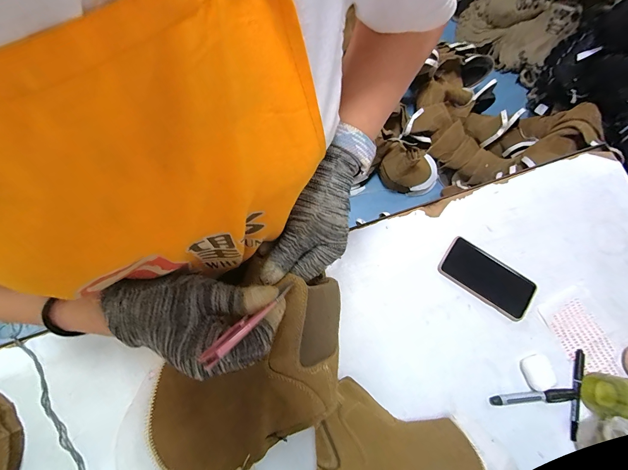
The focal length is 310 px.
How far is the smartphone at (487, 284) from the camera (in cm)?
55.1
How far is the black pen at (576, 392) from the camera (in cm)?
51.4
